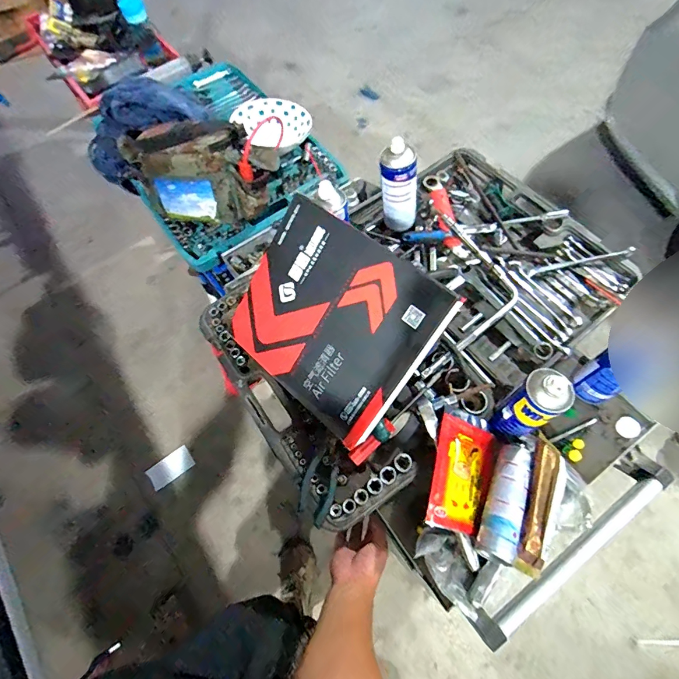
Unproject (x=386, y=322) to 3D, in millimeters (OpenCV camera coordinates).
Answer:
(64, -24, 526)

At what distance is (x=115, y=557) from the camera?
1.346 metres

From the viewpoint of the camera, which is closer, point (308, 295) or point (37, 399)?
point (308, 295)

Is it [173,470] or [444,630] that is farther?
[173,470]

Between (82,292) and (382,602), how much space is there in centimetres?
180.7

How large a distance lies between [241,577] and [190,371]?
816 mm

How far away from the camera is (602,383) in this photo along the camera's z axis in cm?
62.5

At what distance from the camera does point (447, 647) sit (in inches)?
47.22

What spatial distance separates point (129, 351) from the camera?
163.4 centimetres

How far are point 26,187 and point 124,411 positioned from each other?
1460 mm

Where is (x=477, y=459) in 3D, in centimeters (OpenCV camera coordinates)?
(21.6, 18.8, 61.2)

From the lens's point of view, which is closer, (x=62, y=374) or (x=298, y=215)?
(x=298, y=215)

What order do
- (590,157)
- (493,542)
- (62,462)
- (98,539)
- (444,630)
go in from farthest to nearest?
(590,157) > (62,462) > (98,539) > (444,630) > (493,542)

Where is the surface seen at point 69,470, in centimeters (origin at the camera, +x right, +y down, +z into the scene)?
(-105.7, 51.4, 152.9)

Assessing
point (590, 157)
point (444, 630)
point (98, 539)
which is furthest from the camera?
point (590, 157)

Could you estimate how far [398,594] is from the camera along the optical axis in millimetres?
1252

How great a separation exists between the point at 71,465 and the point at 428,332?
1.648m

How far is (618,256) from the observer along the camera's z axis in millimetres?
719

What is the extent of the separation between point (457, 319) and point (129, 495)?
140.5 cm

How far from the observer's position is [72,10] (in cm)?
137.7

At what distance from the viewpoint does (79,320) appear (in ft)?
5.811

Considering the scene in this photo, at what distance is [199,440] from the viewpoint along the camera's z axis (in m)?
1.498

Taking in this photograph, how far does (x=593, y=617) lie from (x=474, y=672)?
444 mm
